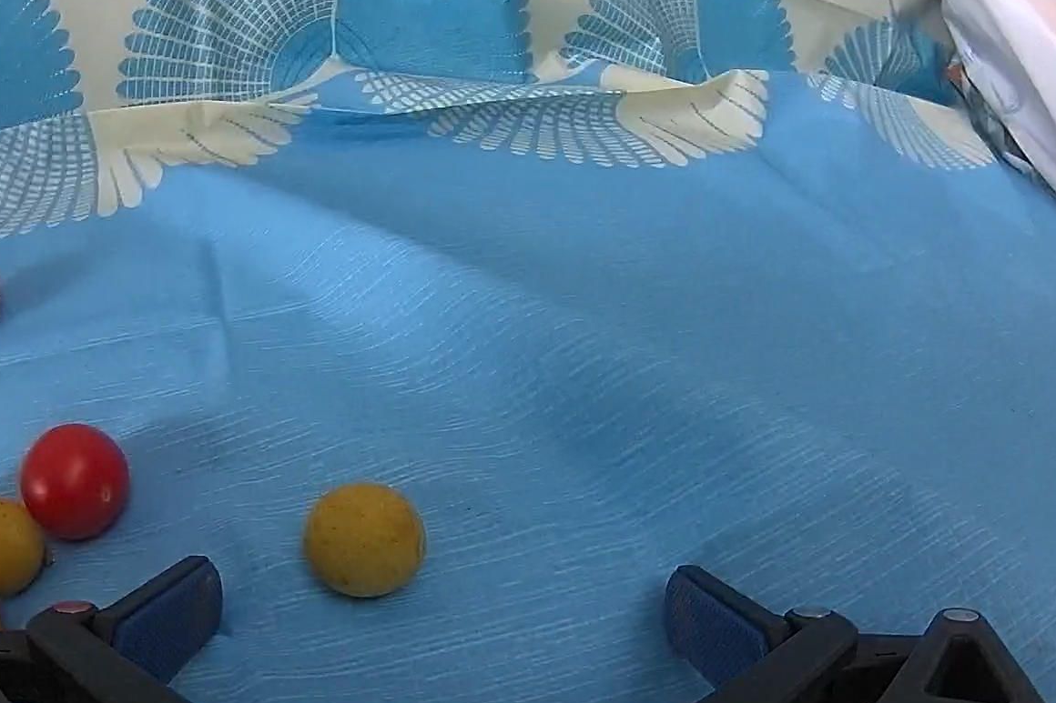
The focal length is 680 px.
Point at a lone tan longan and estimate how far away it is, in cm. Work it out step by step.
Location: (364, 541)
Edge pixels: (302, 541), (425, 541)
Apparent span = 425 − 302 = 123 px
Actual span ≈ 2.6 cm
Distance = focal length × actual span / apparent span = 680 × 2.6 / 123 = 14.4 cm
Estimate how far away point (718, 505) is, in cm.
14.6
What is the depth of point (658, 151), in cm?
33.9
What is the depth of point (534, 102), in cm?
35.6
